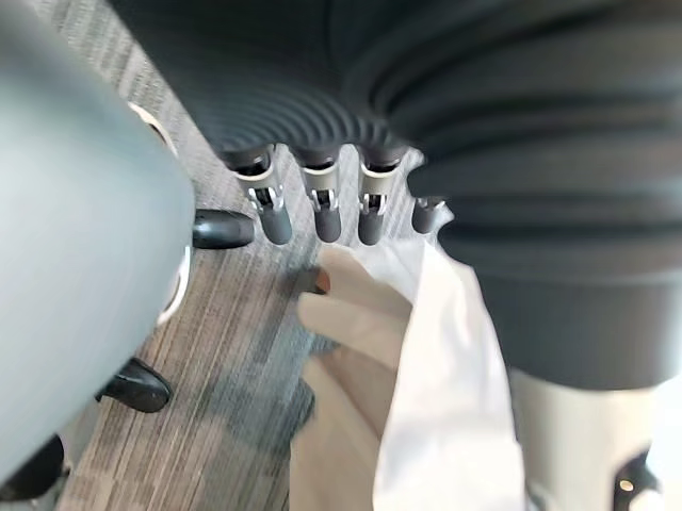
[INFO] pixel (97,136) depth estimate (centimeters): 13.1
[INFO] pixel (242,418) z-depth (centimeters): 64.6
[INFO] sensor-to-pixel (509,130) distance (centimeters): 5.1
